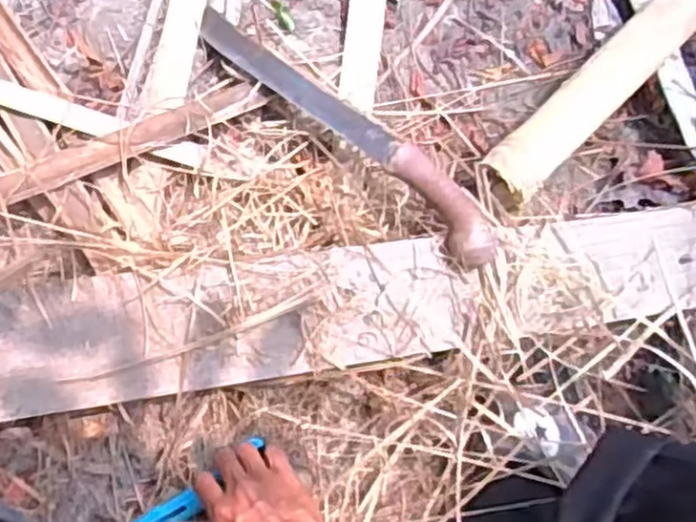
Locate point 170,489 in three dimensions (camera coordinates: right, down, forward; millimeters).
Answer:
(-164, 205, 671)

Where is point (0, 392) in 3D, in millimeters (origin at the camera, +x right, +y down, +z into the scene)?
(-274, 103, 552)

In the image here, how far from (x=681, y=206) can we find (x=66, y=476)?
2.067ft

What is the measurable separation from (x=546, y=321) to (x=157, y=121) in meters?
0.412

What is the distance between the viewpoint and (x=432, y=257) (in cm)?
65.6

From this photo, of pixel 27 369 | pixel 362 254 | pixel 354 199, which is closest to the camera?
pixel 27 369

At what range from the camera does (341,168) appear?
72.3cm

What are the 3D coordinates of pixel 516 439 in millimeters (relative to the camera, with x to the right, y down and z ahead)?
(136, 145, 656)

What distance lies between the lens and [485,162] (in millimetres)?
705

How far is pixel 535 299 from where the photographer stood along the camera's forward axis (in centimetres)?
66.1

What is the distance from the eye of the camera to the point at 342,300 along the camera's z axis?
0.628 m

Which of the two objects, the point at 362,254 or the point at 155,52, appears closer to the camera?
the point at 362,254

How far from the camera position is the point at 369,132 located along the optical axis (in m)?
0.697

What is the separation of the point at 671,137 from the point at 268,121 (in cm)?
42.4

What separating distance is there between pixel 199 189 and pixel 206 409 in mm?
210

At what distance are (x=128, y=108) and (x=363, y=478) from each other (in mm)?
427

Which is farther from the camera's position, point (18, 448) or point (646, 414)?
point (646, 414)

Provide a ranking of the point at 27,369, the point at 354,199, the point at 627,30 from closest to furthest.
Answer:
the point at 27,369 → the point at 354,199 → the point at 627,30

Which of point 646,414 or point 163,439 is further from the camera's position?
point 646,414

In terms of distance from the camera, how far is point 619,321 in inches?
27.64

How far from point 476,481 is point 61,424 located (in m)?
0.371

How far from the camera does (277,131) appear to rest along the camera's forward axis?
0.753 metres

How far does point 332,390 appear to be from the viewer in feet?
2.330
